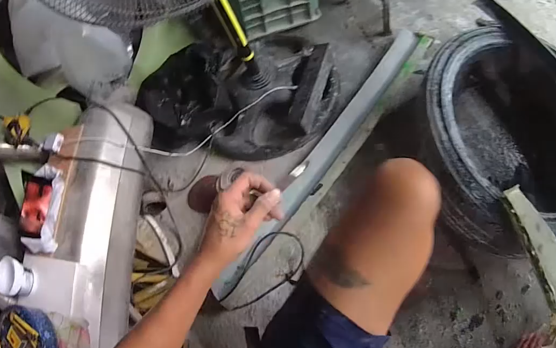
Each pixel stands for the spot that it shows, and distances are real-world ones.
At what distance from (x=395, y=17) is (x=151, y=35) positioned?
906mm

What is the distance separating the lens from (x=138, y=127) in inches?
33.79

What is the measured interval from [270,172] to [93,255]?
1.761 feet

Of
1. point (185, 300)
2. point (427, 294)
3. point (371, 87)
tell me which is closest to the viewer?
point (185, 300)

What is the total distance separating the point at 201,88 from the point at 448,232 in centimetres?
79.3

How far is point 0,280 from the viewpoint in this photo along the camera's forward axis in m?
0.537

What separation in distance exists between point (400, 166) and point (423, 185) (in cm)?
3.8

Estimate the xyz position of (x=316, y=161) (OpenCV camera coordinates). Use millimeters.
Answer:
(100, -33, 865)

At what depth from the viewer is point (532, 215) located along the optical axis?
20.11 inches

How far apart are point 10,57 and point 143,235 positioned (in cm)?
74.8

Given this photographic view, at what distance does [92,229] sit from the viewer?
0.695m

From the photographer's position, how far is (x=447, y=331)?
0.679 m

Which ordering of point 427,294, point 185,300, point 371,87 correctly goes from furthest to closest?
1. point 371,87
2. point 427,294
3. point 185,300

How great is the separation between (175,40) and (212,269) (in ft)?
3.265

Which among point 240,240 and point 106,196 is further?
point 106,196

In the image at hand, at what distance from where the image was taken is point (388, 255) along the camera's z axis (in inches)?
14.79

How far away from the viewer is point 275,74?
100.3 centimetres

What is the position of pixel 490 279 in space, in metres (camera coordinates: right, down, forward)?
(0.552, 0.271, 0.692)

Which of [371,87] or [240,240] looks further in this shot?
[371,87]

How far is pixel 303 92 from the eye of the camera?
0.933 m

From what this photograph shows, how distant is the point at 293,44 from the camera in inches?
42.96

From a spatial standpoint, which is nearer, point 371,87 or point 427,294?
point 427,294

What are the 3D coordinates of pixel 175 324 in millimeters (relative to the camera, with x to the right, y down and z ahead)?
(-128, 194, 378)
